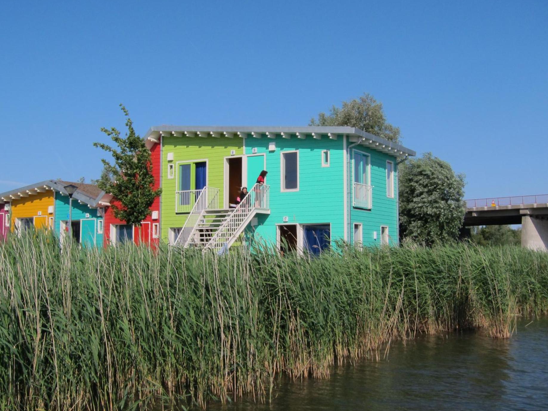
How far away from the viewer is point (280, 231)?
20.9 meters

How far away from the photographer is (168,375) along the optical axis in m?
7.84

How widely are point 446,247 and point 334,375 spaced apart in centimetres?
631

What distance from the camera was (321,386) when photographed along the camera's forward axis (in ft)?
30.3

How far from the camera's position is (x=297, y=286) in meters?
9.61

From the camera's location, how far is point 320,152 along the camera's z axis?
20.4 meters

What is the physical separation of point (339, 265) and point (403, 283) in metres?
2.79

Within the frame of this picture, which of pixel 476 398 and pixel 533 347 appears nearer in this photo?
pixel 476 398

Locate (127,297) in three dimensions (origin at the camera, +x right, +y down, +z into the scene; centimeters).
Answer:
(-202, 126, 765)

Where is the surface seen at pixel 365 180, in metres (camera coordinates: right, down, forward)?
(3.62, -1.00, 21.91)

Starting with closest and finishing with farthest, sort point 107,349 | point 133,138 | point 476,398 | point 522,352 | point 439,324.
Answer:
point 107,349 < point 476,398 < point 522,352 < point 439,324 < point 133,138

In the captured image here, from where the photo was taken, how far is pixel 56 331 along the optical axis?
6.81 m

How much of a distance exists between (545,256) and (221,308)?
14473mm

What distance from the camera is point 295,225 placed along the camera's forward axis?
20810 mm

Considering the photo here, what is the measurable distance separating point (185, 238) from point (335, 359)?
10763 millimetres

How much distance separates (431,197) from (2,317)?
27.5m

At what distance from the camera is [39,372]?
257 inches

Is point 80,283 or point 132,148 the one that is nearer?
point 80,283

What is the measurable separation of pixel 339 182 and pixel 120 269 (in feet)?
42.2

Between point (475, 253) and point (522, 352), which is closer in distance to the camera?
point (522, 352)

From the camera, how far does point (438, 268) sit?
1401 cm

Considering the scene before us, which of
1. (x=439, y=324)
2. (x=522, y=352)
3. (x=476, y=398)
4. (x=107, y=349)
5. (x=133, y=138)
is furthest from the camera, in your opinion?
(x=133, y=138)

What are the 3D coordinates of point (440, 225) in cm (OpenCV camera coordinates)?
(948, 111, 3181)
